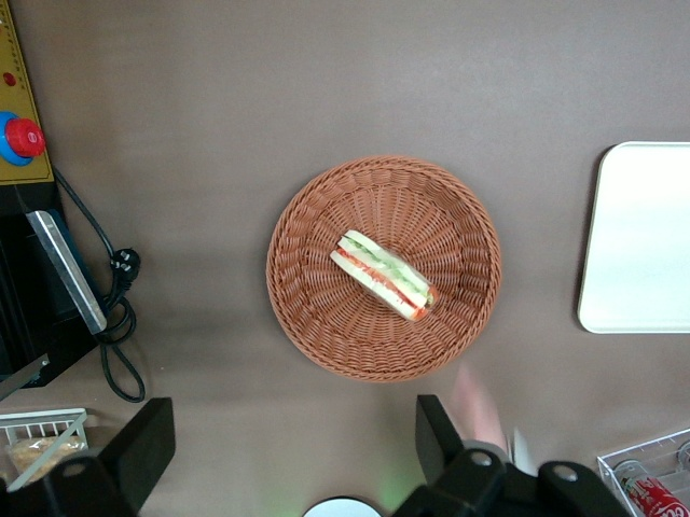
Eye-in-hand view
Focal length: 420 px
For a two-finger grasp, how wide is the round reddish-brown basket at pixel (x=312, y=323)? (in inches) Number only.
11.5
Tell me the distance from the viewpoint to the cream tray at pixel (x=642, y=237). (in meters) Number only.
0.572
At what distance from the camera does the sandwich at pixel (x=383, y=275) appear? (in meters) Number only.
0.478
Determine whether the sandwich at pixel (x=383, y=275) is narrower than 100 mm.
Yes.
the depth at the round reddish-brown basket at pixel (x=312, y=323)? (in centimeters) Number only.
56.7
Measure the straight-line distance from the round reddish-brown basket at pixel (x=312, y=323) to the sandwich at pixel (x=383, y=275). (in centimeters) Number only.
14.2
